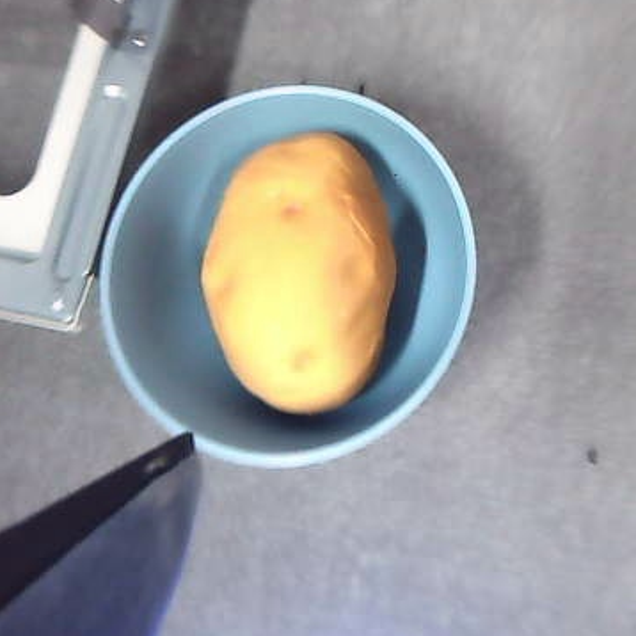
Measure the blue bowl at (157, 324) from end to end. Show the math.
Physical span ≈ 12.3 cm
Opposite edges: (288, 87), (288, 466)
Apparent span = 466 - 87 = 379 px
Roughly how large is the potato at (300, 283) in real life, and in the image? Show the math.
Physical span ≈ 9.1 cm
Opposite edges: (275, 143), (323, 410)
Apparent span = sqrt((323 - 275)^2 + (410 - 143)^2) = 271 px
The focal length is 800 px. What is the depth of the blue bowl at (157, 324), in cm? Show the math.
Distance from the camera = focal length * physical span / apparent span = 800 * 12.3 / 379 = 26.0 cm
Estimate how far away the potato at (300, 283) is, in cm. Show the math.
Distance from the camera = focal length * physical span / apparent span = 800 * 9.1 / 271 = 26.9 cm
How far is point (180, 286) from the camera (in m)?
0.286
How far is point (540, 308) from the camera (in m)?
0.294
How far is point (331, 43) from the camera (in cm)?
32.5
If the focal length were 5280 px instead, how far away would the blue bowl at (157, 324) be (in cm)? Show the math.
Distance from the camera = focal length * physical span / apparent span = 5280 * 12.3 / 379 = 171.4 cm
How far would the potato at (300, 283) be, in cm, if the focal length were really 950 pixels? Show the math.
Distance from the camera = focal length * physical span / apparent span = 950 * 9.1 / 271 = 31.9 cm
